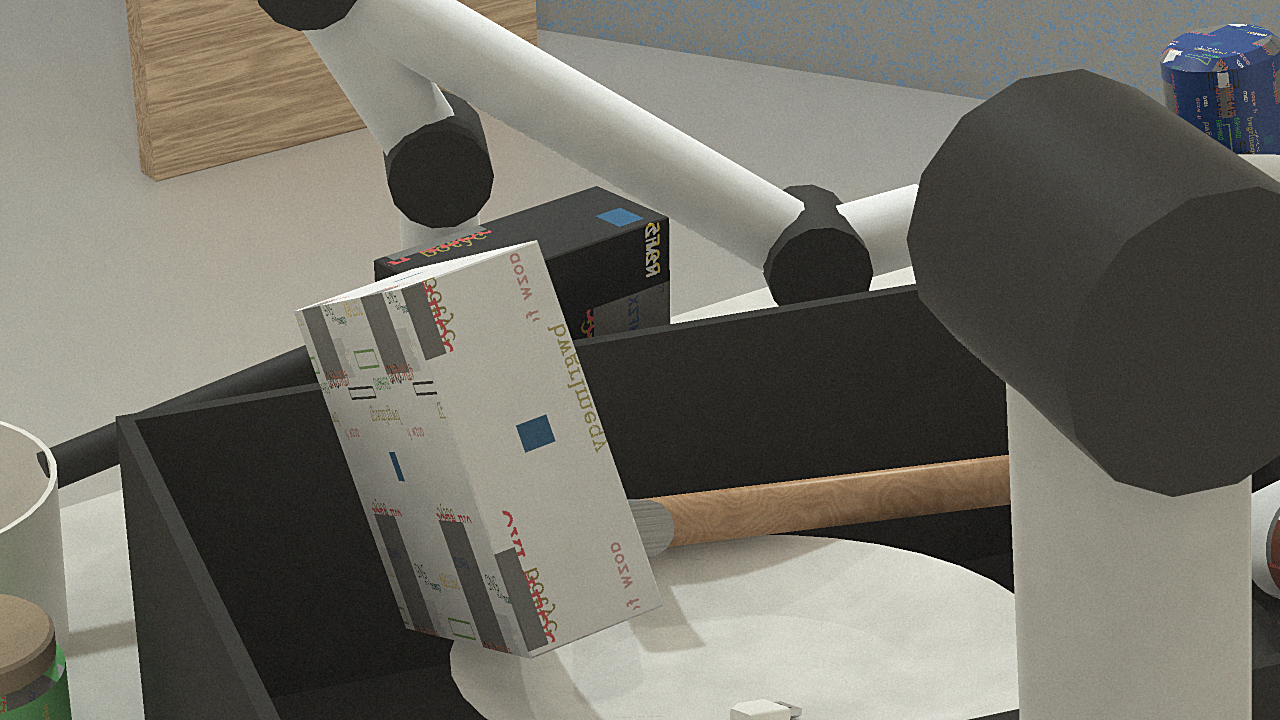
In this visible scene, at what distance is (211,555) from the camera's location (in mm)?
1511

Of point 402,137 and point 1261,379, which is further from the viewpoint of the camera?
point 402,137

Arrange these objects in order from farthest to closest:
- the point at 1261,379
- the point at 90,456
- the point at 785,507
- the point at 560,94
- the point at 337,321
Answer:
1. the point at 560,94
2. the point at 90,456
3. the point at 785,507
4. the point at 337,321
5. the point at 1261,379

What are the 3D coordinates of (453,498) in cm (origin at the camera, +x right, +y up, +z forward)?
(-7.6, -5.7, 125.8)

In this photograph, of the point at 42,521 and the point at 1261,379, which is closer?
the point at 1261,379

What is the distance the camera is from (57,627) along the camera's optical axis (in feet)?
5.220

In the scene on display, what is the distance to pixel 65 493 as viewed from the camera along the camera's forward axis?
3404 mm

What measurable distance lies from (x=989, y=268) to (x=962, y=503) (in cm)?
66.1

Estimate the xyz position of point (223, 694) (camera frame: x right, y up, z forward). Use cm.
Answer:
(-17.6, -14.1, 130.0)

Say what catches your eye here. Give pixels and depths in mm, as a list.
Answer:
- box [480, 454]: 1226 mm

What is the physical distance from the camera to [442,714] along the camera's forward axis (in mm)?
1539

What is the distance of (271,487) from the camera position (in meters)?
1.507

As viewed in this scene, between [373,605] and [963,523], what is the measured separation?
32.9cm

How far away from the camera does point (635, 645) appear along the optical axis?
1430 millimetres

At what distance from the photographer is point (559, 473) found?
1235 mm

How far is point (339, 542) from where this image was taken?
1533 mm

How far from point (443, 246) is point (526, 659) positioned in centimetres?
25.7

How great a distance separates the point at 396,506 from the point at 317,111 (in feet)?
9.922
